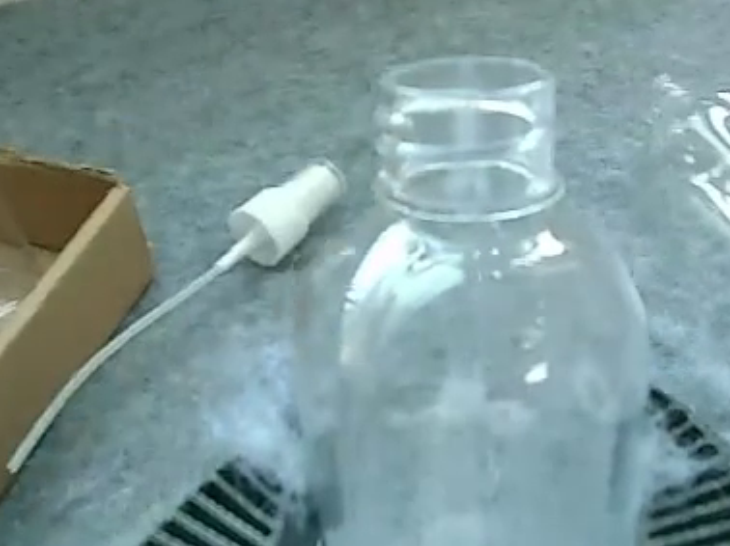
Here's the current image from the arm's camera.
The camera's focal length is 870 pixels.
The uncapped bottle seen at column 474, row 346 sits eleven centimetres from the camera.
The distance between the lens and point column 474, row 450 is eleven centimetres.
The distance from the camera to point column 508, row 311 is eleven centimetres.
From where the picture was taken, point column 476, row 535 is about eleven centimetres away.
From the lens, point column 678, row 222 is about thirty centimetres away.
